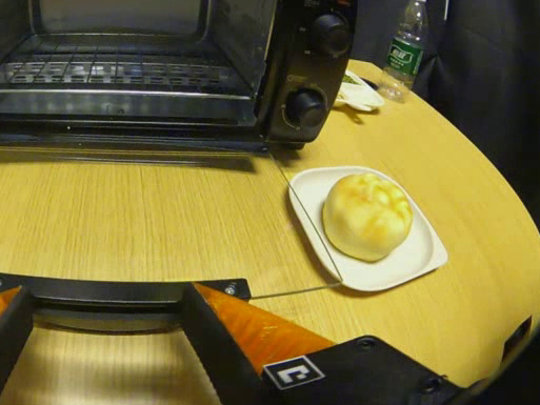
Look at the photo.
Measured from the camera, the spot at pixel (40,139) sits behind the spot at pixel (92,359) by 70 mm.
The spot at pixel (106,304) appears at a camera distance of 141 mm.
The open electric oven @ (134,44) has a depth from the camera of 340 mm.
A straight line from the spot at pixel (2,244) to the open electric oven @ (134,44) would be 312 mm long.
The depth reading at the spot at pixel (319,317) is 214 mm.
